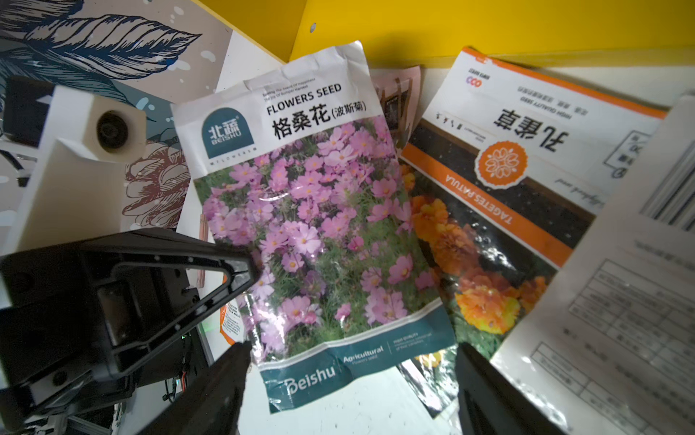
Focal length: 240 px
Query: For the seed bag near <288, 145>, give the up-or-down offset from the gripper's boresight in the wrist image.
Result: 5.9 cm up.
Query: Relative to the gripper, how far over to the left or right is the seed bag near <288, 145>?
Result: 3.5 cm to the left.
